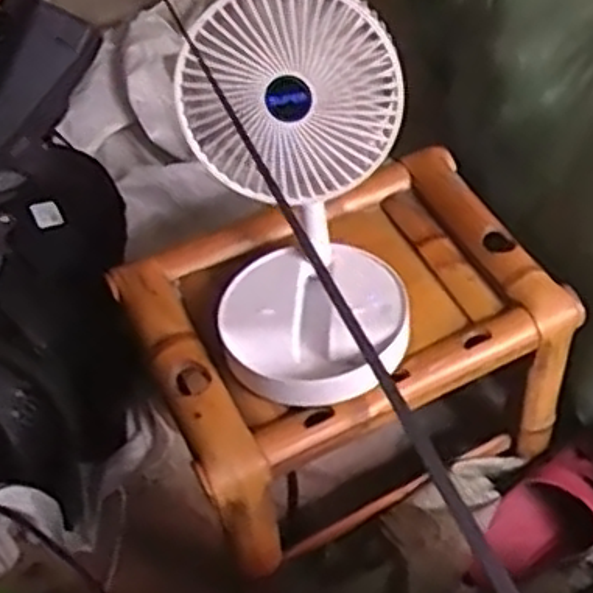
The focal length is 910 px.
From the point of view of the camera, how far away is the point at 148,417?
1035 mm

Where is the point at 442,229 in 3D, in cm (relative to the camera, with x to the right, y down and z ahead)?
(14.4, -6.6, 88.1)

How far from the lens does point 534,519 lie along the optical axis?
34.88 inches

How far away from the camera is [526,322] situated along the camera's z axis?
2.602 ft

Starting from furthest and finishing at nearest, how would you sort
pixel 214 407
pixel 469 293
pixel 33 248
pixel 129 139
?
1. pixel 129 139
2. pixel 33 248
3. pixel 469 293
4. pixel 214 407

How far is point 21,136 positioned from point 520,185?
0.724m

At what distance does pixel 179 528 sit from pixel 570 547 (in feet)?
1.321

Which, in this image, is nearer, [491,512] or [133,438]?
[491,512]

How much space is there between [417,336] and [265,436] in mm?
161

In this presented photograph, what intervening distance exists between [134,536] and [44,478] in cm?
11.0

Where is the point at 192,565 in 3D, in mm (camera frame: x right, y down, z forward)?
(-110, 286, 978)

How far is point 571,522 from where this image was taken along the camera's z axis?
87.1cm

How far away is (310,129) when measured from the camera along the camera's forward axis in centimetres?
66.6

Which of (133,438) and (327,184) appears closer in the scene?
(327,184)

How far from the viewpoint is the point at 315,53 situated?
65.5 centimetres

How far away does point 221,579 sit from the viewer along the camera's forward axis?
953 millimetres

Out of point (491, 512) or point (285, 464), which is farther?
point (491, 512)

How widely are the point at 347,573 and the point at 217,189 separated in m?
0.560

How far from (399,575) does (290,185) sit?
1.223 ft

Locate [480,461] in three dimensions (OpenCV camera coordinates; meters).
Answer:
(0.188, 0.169, 0.919)

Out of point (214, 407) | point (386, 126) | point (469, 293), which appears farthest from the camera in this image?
point (469, 293)

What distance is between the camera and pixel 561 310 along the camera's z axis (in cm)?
79.7

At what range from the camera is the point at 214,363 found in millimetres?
790
